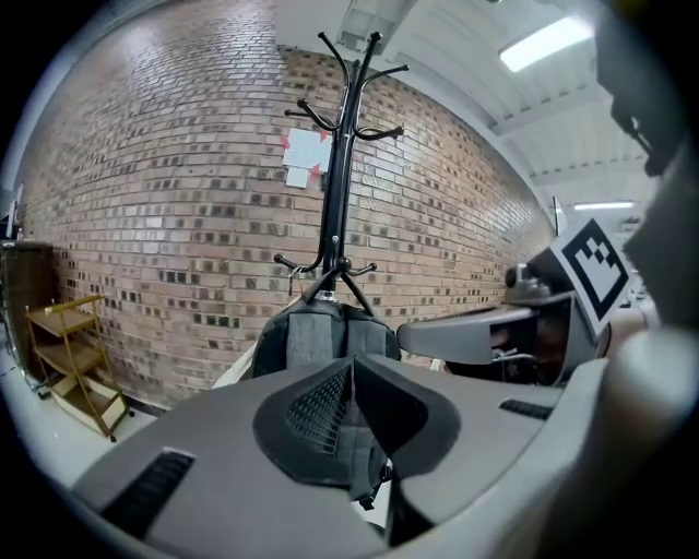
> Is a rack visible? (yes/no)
Yes.
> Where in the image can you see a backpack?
(322,332)
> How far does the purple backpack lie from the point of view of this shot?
No purple backpack in view, so I can't say.
